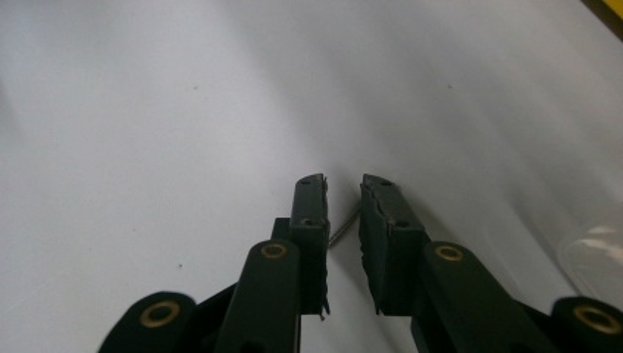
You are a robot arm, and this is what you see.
what is distance of pixel <498, 155> to the camera
A: 26 centimetres
B: 56 centimetres
C: 6 centimetres
D: 12 centimetres
D
I'd like the distance from the camera to the thin metal pin located at <341, 227>.
A: 6 centimetres
B: 12 centimetres
C: 3 centimetres
B
Is pixel <338, 209> further back in the scene than pixel <44, 52>?
A: Yes
B: No
B
How far apart are the thin metal pin located at <341, 227> and pixel <475, 46> in real space, point to point?
A: 17 centimetres
B: 9 centimetres
C: 5 centimetres
B
How far back from the lens is pixel <199, 86>?
A: 36 centimetres
B: 14 centimetres
C: 22 centimetres
D: 59 centimetres
B
Camera distance of pixel <513, 287>?
A: 11 centimetres
B: 6 centimetres
A
Estimate depth: pixel <443, 196>.
A: 12 centimetres
B: 25 centimetres
C: 6 centimetres
A
How far does pixel <475, 46> lie from the point of view of this shot?
A: 90 centimetres
B: 25 centimetres
C: 47 centimetres
D: 13 centimetres
D
